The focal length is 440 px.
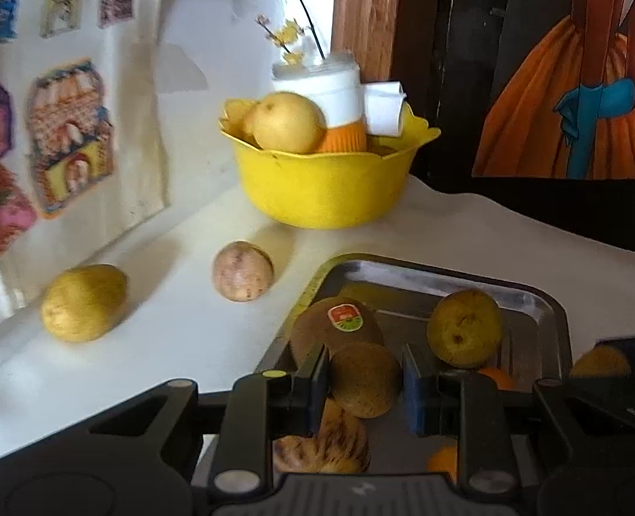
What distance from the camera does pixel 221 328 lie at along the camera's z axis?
12.41 inches

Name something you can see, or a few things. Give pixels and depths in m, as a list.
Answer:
- brown round fruit (365, 386): 0.136 m
- yellow bowl (325, 187): 0.366 m
- steel tray (548, 307): 0.314 m
- pinkish round fruit (242, 270): 0.323 m
- yellow fruit (82, 303): 0.266 m

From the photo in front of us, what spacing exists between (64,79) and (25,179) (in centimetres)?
7.6

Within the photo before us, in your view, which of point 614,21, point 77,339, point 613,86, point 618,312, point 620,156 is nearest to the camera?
point 77,339

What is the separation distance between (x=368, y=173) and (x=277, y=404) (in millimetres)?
284

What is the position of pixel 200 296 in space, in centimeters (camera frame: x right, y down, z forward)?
(-9.6, 3.1, 34.3)

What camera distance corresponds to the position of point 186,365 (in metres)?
0.28

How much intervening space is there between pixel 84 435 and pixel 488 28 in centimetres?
75.8

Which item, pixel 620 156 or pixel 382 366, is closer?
pixel 382 366

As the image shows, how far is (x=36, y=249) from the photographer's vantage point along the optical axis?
0.27m

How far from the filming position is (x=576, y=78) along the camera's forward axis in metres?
0.69

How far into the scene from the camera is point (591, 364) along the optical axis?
0.14 meters

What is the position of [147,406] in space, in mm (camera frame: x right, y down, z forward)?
(-40, 34, 92)

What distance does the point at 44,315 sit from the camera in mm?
263

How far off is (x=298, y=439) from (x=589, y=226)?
1.01 meters

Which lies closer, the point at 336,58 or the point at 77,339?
the point at 77,339

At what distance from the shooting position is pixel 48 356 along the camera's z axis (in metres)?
0.27

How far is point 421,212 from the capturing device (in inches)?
18.30
